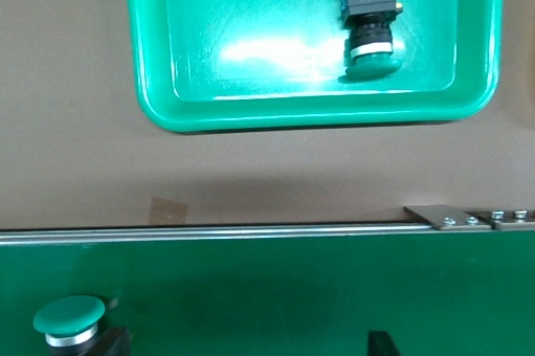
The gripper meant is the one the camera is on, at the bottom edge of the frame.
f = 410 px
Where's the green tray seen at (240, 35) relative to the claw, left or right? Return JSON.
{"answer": "left"}

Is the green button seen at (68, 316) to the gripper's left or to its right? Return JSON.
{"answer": "left"}

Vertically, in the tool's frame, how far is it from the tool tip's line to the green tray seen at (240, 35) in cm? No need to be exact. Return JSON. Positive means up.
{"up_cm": 16}

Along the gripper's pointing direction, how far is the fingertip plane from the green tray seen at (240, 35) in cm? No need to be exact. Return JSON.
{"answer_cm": 16}

